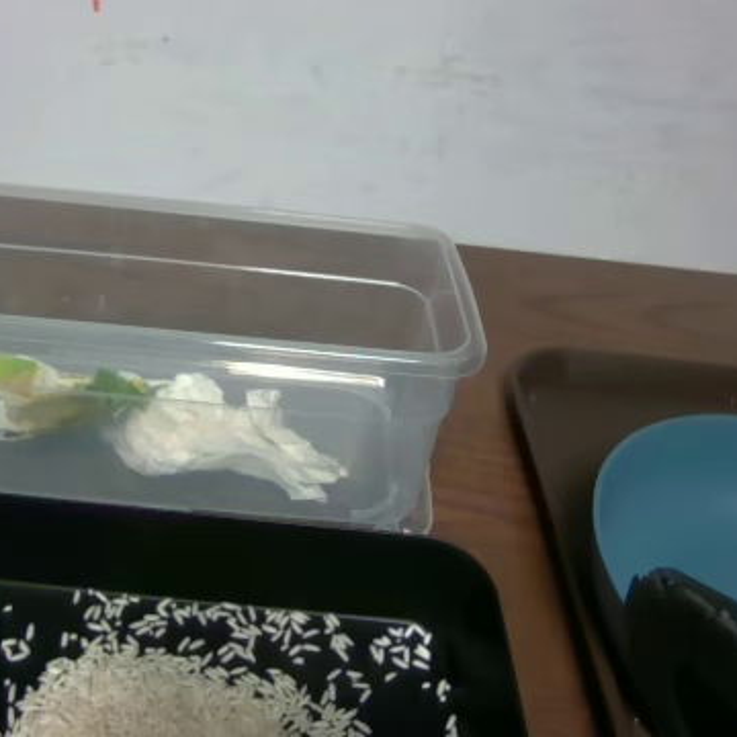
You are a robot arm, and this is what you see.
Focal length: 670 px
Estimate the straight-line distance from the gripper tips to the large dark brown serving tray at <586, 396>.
0.351 m.
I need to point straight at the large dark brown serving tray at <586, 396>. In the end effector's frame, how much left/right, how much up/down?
0.167 m to the right, then 0.120 m down.
